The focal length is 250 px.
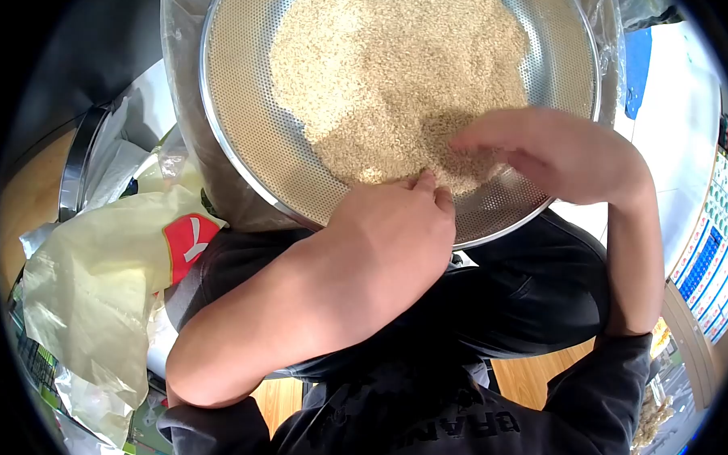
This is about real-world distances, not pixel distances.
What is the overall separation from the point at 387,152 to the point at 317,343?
8.13 inches

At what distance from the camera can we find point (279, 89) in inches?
8.70

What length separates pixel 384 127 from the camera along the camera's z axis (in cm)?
25.2

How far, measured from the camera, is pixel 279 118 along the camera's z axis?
0.23 metres

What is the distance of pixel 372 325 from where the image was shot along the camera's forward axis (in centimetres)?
11.5

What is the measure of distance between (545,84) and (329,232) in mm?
296

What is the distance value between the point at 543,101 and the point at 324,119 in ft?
0.84

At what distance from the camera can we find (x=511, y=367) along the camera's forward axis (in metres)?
0.67

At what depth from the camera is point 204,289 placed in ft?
0.60

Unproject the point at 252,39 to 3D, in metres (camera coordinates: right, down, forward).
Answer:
(-0.114, -0.189, 0.176)

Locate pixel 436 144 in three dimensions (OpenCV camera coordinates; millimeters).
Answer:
(76, -89, 246)

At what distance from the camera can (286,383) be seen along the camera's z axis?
1041 mm

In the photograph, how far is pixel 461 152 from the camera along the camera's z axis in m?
0.24

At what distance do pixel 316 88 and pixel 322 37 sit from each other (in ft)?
0.19

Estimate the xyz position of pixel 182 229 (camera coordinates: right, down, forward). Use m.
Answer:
(-0.155, 0.001, 0.169)

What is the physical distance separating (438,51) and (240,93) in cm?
20.4

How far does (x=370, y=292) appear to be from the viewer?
0.375 feet
